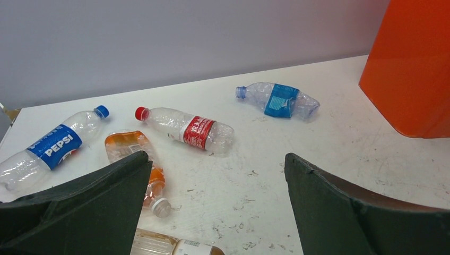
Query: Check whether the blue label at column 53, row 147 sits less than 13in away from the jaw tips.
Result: no
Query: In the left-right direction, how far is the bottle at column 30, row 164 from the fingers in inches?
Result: left 13.9
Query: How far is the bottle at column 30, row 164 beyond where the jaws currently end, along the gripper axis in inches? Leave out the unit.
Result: 5.2
